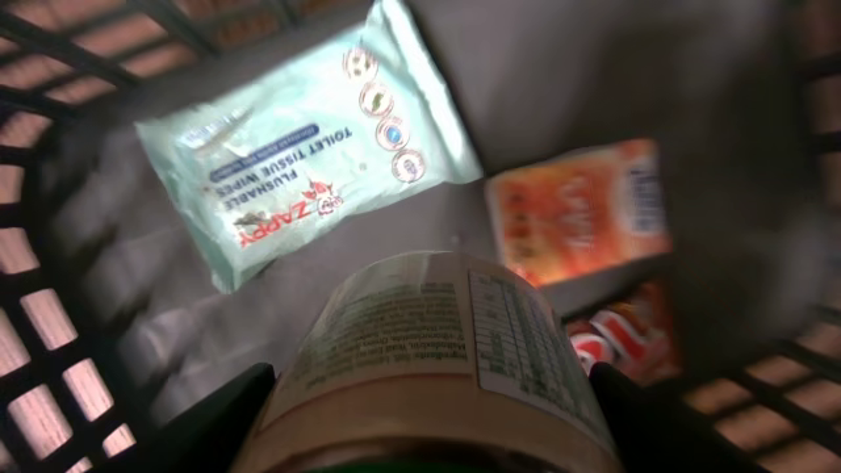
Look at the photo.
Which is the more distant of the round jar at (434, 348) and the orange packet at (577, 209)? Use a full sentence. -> Of the round jar at (434, 348) and the orange packet at (577, 209), the one sitting further away is the orange packet.
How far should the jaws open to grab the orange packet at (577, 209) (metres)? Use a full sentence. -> To grasp the orange packet at (577, 209), the gripper must open about 0.054 metres.
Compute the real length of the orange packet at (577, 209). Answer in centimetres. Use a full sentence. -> In real life, the orange packet at (577, 209) is about 7.8 centimetres long.
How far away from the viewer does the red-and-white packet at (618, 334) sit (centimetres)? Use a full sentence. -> The distance between the lens and the red-and-white packet at (618, 334) is 20.8 centimetres.
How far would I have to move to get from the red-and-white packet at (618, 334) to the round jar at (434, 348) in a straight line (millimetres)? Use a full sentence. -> The distance separating the red-and-white packet at (618, 334) and the round jar at (434, 348) is roughly 170 millimetres.
